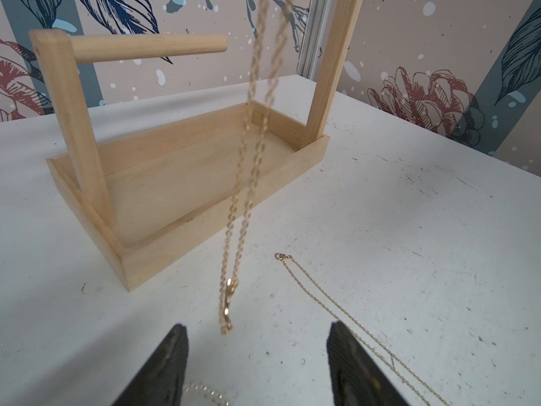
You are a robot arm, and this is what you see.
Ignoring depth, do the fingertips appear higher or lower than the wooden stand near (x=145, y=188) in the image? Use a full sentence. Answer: The fingertips are lower in the image.
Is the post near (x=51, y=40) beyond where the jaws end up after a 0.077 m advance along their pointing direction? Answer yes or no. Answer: yes
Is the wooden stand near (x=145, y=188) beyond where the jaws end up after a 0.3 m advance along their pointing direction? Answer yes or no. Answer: no
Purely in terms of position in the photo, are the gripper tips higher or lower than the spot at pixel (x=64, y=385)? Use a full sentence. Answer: The gripper tips are higher in the photo.
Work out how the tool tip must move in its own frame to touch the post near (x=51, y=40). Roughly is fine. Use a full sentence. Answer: Go 0.12 m to the left, 0.09 m up and 0.10 m forward.
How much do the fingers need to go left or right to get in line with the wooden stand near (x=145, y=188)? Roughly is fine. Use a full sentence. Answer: To line the gripper up with the wooden stand near (x=145, y=188), it needs to move 0.12 m to the left.
